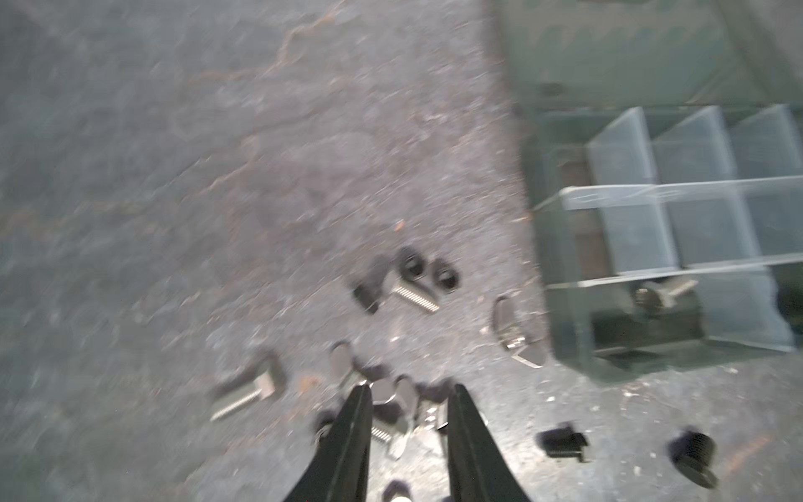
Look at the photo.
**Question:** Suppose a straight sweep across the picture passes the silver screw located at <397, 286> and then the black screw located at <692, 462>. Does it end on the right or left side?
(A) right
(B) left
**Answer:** (A) right

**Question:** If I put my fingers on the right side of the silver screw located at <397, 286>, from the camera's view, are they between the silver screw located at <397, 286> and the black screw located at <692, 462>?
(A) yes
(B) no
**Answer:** (A) yes

